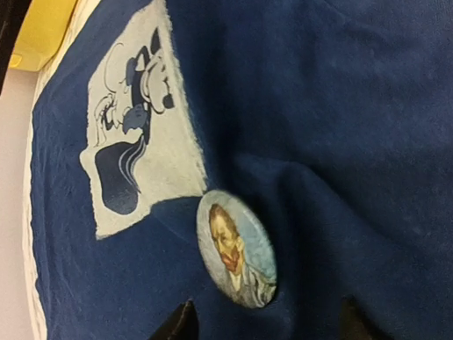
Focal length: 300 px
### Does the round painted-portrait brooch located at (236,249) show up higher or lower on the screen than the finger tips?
The round painted-portrait brooch located at (236,249) is higher in the image.

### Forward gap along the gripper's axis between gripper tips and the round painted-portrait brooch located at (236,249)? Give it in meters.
Roughly 0.013 m.

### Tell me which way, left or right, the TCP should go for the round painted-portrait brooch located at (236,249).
I'm going with left.

